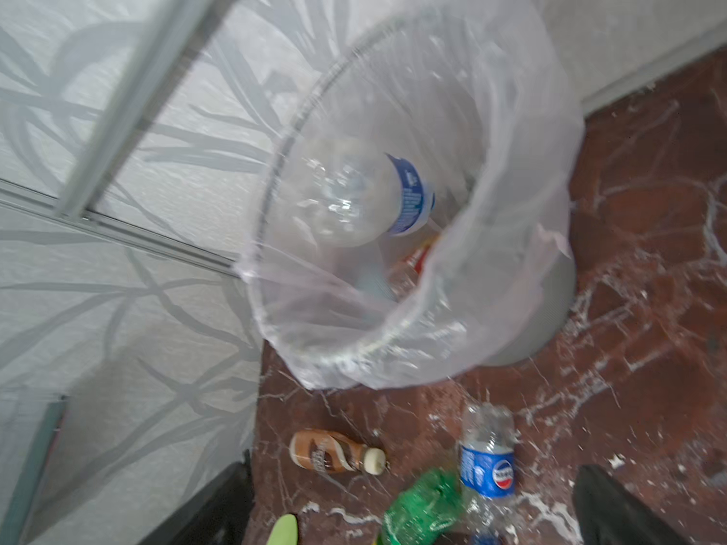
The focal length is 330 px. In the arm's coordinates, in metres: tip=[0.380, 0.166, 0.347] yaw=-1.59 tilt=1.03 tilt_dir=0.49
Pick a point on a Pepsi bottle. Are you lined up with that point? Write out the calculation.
Pepsi bottle: at (487, 466)
Going straight down, the gripper lands at: (606, 442)
Error right in the picture ≈ -0.114 m
Error up in the picture ≈ -0.022 m
Picture right, in the arm's axes = (cos(yaw), sin(yaw)) = (cos(-1.59), sin(-1.59)) = (-0.019, -1.000)
Picture up, in the arm's axes = (-sin(yaw), cos(yaw)) = (1.000, -0.019)
Move = error right × picture right + error up × picture up = -0.114 × (-0.019, -1.000) + (-0.022) × (1.000, -0.019) = (-0.020, 0.114) m
New position = tip + move = (0.380, 0.166) + (-0.020, 0.114) = (0.360, 0.280) m
Length of the move = √((-0.020)² + 0.114²) = 0.116 m
Lined up (within 0.02 m)? 0.116 ≥ 0.02, so no
